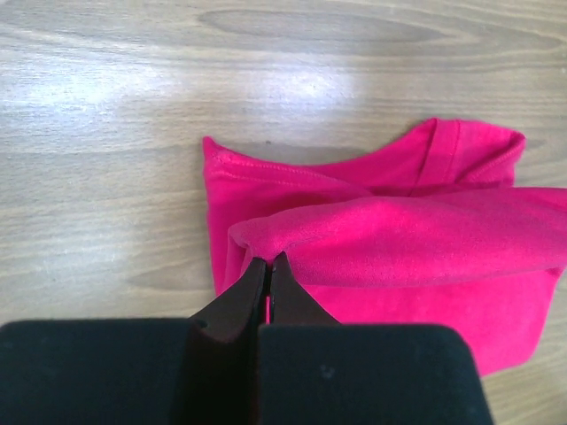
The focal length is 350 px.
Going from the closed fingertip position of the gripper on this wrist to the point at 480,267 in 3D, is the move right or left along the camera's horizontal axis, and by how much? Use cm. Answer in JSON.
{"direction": "right", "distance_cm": 10.3}

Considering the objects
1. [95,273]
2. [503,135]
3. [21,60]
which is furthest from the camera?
[503,135]

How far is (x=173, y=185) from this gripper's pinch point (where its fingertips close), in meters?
0.089

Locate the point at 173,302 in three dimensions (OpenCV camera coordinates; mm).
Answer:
(-73, 55, 223)

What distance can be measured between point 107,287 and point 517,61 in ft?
1.047

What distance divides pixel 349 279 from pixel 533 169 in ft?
0.728

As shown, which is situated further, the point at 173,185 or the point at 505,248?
the point at 173,185

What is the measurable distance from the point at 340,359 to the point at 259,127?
0.191 m

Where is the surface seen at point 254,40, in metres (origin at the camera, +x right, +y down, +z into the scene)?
(-0.018, -0.100, 0.195)

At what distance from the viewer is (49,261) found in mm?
196

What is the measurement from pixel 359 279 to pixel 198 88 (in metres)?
0.135

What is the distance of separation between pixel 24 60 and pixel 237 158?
11.4 centimetres

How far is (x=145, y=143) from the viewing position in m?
0.194

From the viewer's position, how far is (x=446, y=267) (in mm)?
167

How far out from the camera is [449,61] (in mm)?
233

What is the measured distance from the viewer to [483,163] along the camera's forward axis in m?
0.254

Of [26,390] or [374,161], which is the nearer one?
[26,390]

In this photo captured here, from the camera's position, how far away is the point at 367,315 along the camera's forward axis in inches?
9.73

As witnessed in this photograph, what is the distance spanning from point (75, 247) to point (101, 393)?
0.198m

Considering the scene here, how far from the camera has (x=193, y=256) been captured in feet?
0.718

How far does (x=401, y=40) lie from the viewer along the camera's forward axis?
0.719 ft

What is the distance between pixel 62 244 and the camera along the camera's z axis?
19.5 cm

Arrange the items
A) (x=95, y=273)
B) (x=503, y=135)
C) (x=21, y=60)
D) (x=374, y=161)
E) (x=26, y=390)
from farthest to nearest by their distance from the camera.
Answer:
(x=503, y=135) > (x=374, y=161) > (x=95, y=273) > (x=21, y=60) > (x=26, y=390)

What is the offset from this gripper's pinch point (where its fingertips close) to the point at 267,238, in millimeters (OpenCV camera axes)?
(-2, -8, -9)

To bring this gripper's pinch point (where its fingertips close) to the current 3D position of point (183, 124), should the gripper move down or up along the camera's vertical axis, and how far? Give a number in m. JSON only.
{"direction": "up", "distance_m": 0.069}

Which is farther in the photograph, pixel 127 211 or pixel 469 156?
pixel 469 156

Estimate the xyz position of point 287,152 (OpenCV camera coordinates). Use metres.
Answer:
(0.001, -0.041, 0.218)
